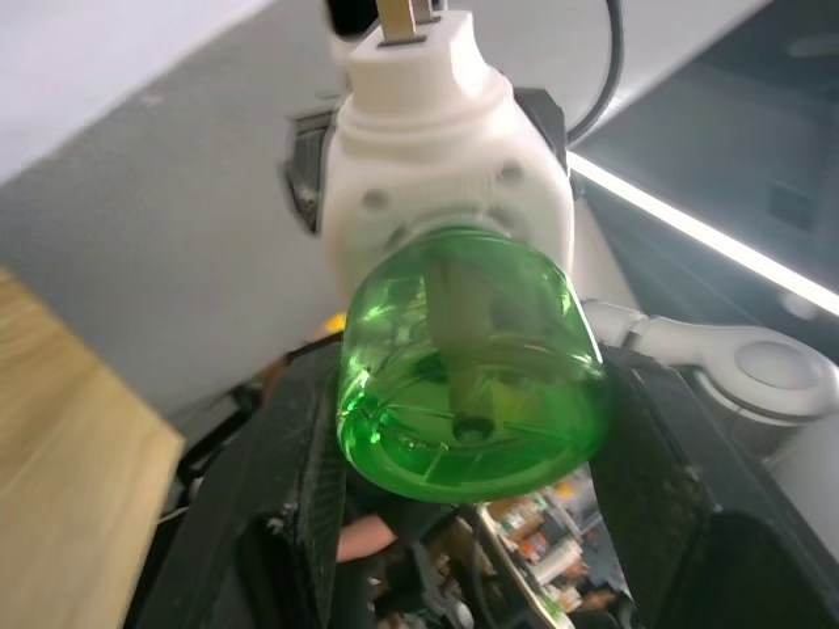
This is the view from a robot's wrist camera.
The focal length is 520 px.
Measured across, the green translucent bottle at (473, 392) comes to 3.8 cm.
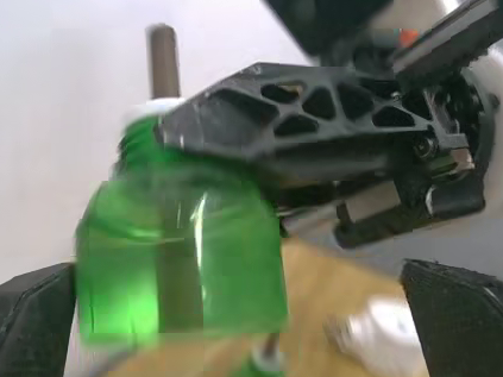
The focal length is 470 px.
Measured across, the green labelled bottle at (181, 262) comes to 4.1 cm.
